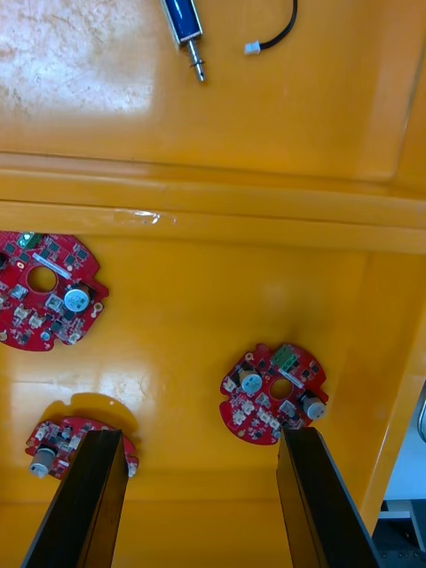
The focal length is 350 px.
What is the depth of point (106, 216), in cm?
17.4
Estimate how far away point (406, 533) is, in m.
0.37
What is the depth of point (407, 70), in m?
0.22
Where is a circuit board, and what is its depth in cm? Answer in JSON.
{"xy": [250, 406], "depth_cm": 27.5}
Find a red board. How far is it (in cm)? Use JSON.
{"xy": [66, 438], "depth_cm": 28.2}
